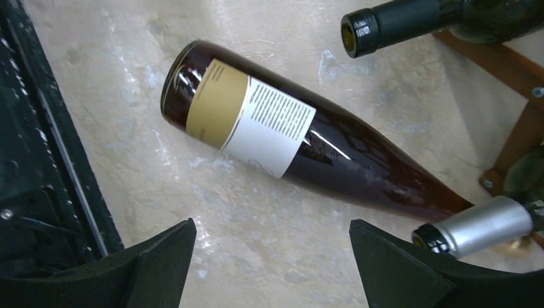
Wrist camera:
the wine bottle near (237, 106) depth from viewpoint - 189 millimeters
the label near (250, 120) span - 79 millimeters
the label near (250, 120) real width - 56 millimeters
